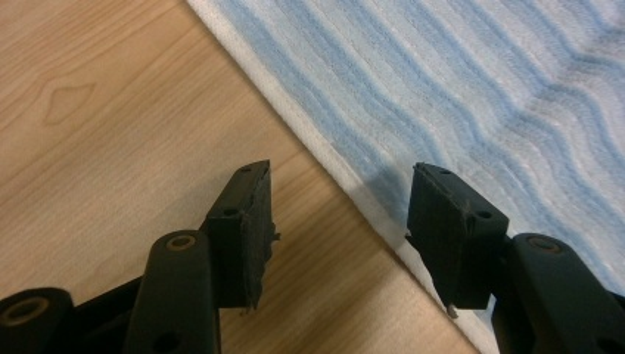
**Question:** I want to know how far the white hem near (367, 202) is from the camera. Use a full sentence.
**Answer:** Measured from the camera, the white hem near (367, 202) is 0.118 m away.

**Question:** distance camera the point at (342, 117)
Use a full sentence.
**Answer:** The z-distance from the camera to the point at (342, 117) is 0.122 m.

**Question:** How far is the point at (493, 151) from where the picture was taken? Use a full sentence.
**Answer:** Judging by eye, the point at (493, 151) is 0.125 m from the camera.

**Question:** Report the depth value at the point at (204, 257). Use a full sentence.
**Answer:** In camera coordinates, the point at (204, 257) has a depth of 0.065 m.

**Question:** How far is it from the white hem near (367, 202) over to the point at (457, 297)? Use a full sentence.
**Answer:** Measured point to point, the white hem near (367, 202) and the point at (457, 297) are 0.049 m apart.

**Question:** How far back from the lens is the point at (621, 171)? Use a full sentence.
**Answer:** The distance between the lens and the point at (621, 171) is 0.125 m.

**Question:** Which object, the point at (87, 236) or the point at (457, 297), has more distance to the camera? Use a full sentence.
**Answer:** Seen from the camera, of the point at (87, 236) and the point at (457, 297) the further one is the point at (87, 236).

